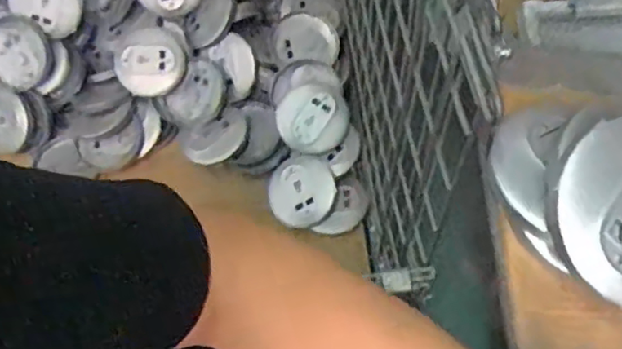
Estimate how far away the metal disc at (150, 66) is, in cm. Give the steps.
Endpoints: (114, 61), (186, 61)
True size ≈ 13.8 cm
Size in the image = 186 − 114 = 72 px
Focal length ≈ 630 px
Distance from the camera = focal length × true size ÷ size in the image = 630 × 13.8 ÷ 72 = 120.8 cm
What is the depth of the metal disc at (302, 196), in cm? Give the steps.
Endpoints: (302, 155), (302, 228)
True size ≈ 13.5 cm
Size in the image = 228 − 155 = 73 px
Distance from the camera = focal length × true size ÷ size in the image = 630 × 13.5 ÷ 73 = 116.5 cm
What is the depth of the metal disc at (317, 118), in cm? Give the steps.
Endpoints: (275, 117), (349, 117)
True size ≈ 13.9 cm
Size in the image = 349 − 275 = 74 px
Distance from the camera = focal length × true size ÷ size in the image = 630 × 13.9 ÷ 74 = 118.3 cm
